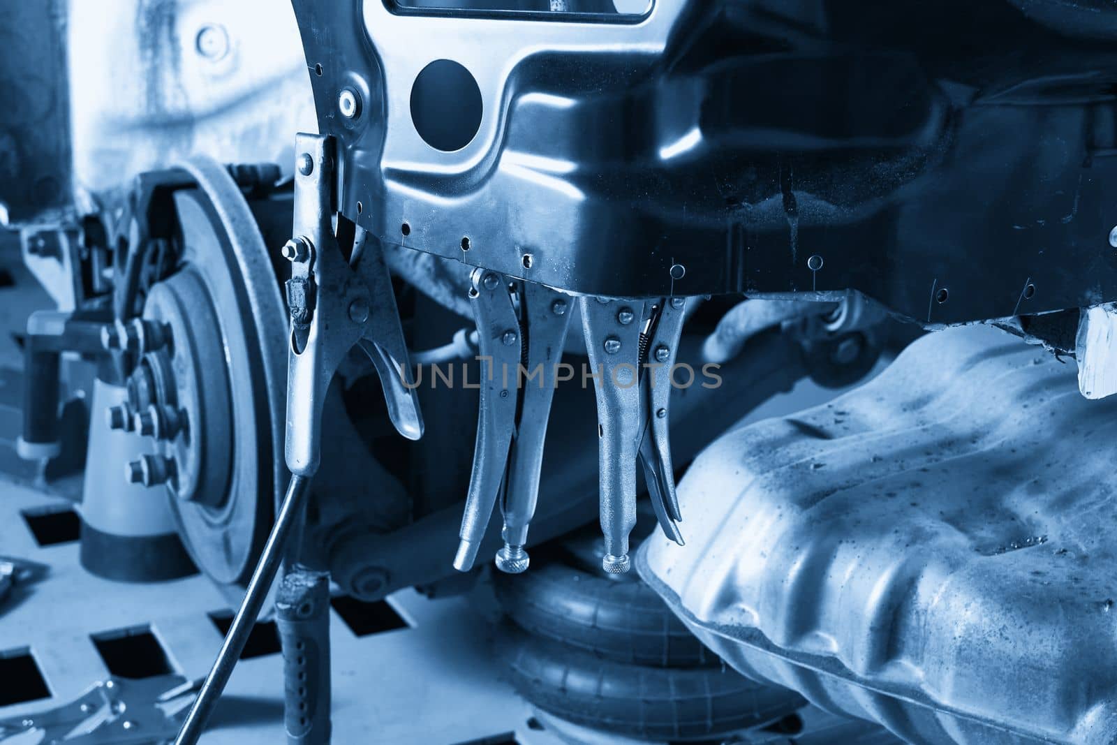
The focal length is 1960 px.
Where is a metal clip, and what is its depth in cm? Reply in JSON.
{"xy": [338, 312], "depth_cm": 113.3}
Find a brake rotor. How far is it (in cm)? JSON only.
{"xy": [221, 376], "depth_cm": 141.9}
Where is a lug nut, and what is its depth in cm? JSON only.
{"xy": [135, 335], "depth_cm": 147.4}
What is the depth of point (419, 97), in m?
1.05
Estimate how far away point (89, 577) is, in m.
1.66
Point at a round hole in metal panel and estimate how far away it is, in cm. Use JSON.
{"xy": [446, 105], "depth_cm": 104.0}
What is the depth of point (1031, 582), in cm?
111.2
